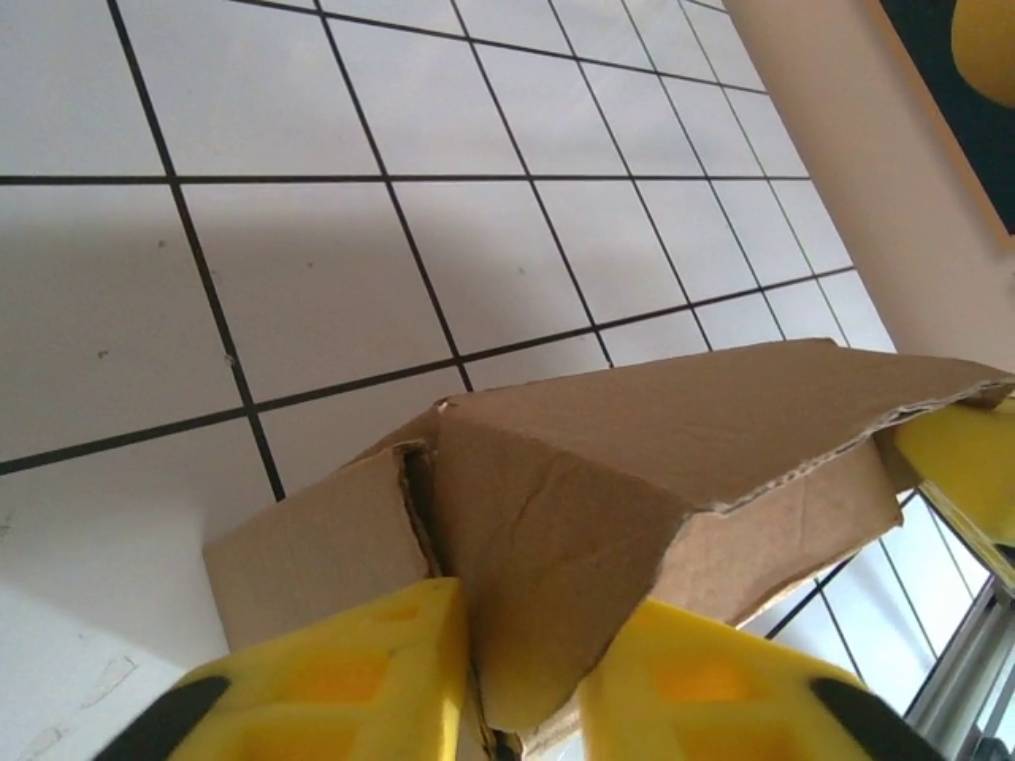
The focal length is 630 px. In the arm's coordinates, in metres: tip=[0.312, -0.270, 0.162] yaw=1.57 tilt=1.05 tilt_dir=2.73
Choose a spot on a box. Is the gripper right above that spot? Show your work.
Box: at (700, 482)
Going straight down, the gripper lands at: (245, 651)
Gap right in the picture: about -0.003 m
Gap up in the picture: about 0.010 m
Picture right, in the arm's axes = (cos(yaw), sin(yaw)) = (cos(1.57), sin(1.57)) = (0.001, 1.000)
Picture up, in the arm's axes = (-sin(yaw), cos(yaw)) = (-1.000, 0.001)
Move = gap right * picture right + gap up * picture up = -0.003 * (0.001, 1.000) + 0.010 * (-1.000, 0.001) = (-0.010, -0.003) m
Target = tip + move = (0.312, -0.270) + (-0.010, -0.003) = (0.302, -0.273) m
Distance to move = sqrt((-0.010)^2 + (-0.003)^2) = 0.010 m
Lined up (within 0.02 m)? 0.010 < 0.02, so yes
